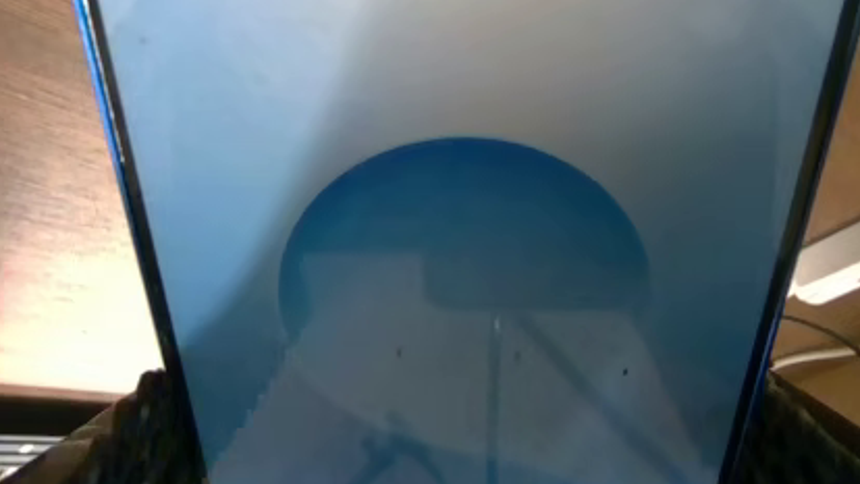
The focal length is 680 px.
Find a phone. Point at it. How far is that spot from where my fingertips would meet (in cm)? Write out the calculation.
Where the fingertips would meet: at (464, 410), depth ~ 9.5 cm
Phone: at (472, 57), depth ~ 6.6 cm
Ahead = object depth - fingertip depth = 6.6 - 9.5 = -2.9 cm
Right of the fingertips ~ 0.1 cm
Down from the fingertips ~ -4.5 cm
Total distance = sqrt(ahead**2 + right**2 + down**2) = sqrt((-2.9)**2 + 0.1**2 + (-4.5)**2) = 5.4 cm
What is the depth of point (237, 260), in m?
0.075
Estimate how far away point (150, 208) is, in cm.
7.2
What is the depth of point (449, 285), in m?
0.077
